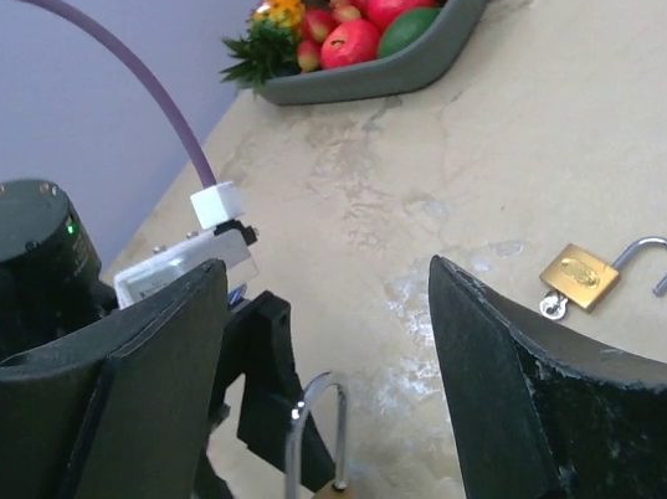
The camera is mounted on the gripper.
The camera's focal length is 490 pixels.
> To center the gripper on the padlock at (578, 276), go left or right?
right
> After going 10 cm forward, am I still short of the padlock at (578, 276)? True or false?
False
